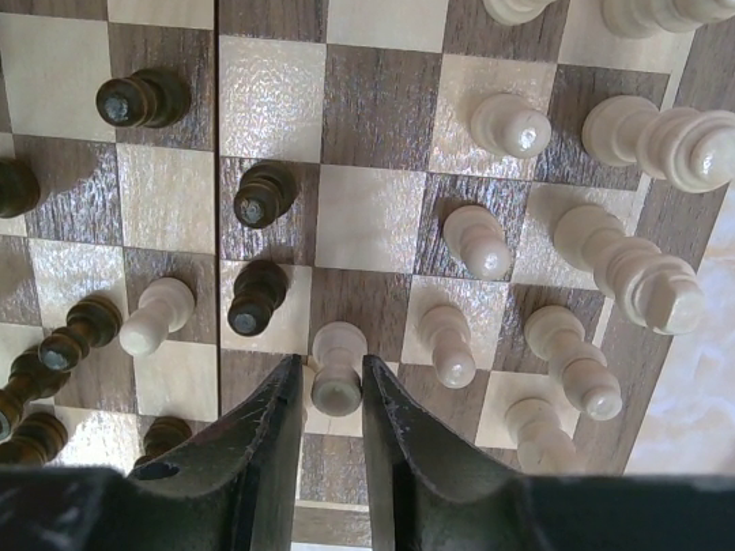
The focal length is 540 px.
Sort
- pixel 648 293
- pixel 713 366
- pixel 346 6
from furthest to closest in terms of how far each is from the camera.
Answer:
pixel 713 366 > pixel 346 6 > pixel 648 293

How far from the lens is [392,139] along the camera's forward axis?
0.484 ft

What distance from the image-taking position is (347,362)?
152mm

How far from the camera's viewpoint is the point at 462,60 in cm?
14.1

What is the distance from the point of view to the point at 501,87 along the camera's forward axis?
0.470 feet

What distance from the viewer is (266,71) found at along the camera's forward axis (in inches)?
5.55

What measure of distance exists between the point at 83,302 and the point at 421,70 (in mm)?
121

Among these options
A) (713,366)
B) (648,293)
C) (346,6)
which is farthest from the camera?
(713,366)

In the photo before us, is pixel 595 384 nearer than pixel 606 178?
Yes

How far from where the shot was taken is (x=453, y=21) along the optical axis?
137mm

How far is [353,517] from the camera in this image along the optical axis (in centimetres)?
19.7

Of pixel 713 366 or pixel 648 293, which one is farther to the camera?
pixel 713 366

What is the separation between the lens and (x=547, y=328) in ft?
0.520

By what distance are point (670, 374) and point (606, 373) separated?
0.291ft

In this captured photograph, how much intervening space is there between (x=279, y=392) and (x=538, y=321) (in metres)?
0.088

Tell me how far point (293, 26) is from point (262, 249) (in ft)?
0.201

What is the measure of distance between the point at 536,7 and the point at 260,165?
78 mm

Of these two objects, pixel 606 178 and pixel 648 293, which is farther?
pixel 606 178

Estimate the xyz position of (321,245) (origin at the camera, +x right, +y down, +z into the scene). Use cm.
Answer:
(-1.4, -0.9, 15.8)

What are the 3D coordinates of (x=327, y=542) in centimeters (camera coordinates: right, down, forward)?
(-1.6, 10.3, 20.2)

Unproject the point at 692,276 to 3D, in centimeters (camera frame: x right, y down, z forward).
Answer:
(6.5, 0.0, 10.9)

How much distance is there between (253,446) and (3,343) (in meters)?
0.136

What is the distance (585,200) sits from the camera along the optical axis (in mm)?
154
